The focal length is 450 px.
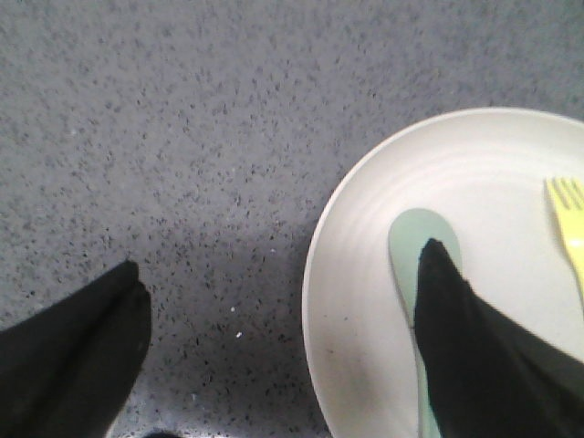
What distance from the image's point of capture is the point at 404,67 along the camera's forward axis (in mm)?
299

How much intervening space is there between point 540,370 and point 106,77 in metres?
0.29

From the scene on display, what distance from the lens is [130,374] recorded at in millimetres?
96

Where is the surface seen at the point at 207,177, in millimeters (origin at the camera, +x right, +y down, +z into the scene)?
(-50, -13, 264)

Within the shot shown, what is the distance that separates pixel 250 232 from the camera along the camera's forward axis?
0.25m

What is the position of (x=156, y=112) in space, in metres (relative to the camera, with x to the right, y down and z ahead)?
(-0.085, -0.054, 0.280)

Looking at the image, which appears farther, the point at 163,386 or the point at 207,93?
the point at 207,93

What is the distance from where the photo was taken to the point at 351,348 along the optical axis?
230 millimetres

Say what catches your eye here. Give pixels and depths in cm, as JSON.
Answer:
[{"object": "grey-green utensil", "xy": [411, 241], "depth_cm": 24.2}]

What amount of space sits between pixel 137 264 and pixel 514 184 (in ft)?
0.72

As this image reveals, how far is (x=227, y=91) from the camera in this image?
0.29m

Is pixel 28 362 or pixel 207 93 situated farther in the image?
pixel 207 93

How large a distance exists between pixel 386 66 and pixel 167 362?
0.22 meters

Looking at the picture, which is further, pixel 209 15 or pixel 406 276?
pixel 209 15

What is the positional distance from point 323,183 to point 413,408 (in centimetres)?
12.7

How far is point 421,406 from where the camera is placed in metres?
0.22

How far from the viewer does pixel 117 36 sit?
0.993 ft

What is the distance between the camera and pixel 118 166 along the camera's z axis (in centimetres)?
26.5
